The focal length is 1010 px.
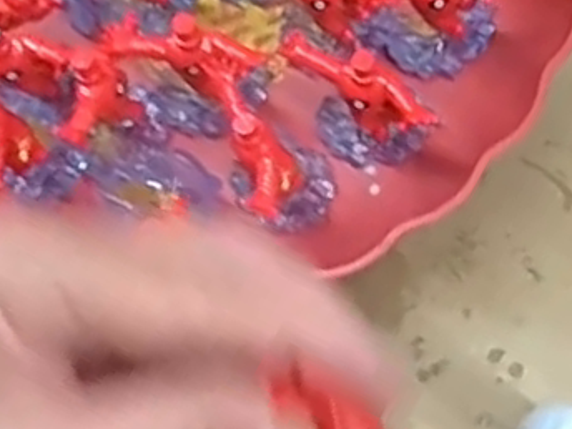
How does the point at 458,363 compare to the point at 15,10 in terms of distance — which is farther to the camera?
the point at 15,10

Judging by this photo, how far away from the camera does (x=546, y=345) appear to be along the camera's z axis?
1.036 feet

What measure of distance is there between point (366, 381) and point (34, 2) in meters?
0.224

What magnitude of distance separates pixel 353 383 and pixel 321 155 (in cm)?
16.7

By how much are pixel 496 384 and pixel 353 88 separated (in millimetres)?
103

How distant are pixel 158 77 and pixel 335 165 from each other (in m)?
0.072

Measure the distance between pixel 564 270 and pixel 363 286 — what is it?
66 millimetres

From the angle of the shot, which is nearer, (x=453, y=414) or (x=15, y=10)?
(x=453, y=414)

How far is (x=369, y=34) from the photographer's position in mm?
354

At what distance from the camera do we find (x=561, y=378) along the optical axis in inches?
12.25

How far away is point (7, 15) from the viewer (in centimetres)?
35.7

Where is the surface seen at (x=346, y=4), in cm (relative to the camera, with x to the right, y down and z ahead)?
(2.0, -6.8, 33.2)

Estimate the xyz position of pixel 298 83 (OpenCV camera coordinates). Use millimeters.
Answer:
(5, -46, 366)

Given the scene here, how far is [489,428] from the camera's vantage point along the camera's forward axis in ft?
1.016

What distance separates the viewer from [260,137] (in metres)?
0.305

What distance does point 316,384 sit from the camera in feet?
0.602

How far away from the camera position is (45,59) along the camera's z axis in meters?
0.341

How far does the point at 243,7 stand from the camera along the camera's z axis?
375 mm

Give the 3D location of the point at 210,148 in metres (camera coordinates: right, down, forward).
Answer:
(-0.026, -0.023, 0.356)
